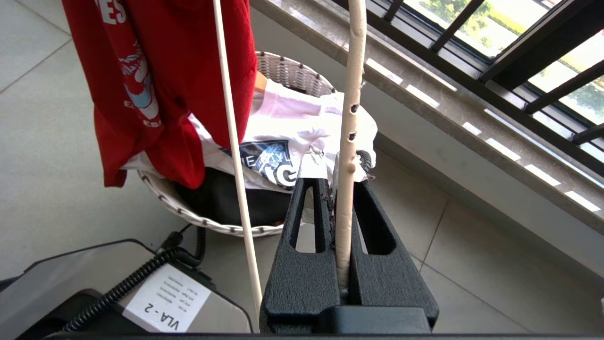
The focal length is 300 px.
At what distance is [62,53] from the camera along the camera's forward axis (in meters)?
0.86

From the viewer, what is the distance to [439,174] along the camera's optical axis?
0.92m

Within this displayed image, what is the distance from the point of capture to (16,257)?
0.68m

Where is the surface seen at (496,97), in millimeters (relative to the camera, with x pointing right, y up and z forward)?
(441, 167, 696)

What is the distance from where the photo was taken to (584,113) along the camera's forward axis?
70.3 cm

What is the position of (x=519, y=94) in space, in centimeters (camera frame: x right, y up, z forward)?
(50.8, 17.9, 71.7)

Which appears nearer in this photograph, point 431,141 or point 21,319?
point 21,319

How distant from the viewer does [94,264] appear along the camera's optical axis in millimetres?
498

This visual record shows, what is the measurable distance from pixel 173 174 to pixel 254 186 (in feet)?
0.43

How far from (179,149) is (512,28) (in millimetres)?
725

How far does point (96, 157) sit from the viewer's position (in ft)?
2.58

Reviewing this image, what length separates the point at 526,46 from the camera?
599 millimetres

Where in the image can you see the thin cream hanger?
(351, 117)

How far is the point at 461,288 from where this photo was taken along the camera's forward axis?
87.9cm

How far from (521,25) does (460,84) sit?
0.16 metres

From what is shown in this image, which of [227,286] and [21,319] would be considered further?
[227,286]

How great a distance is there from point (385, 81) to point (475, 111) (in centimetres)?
23.8

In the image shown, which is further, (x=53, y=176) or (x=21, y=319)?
(x=53, y=176)
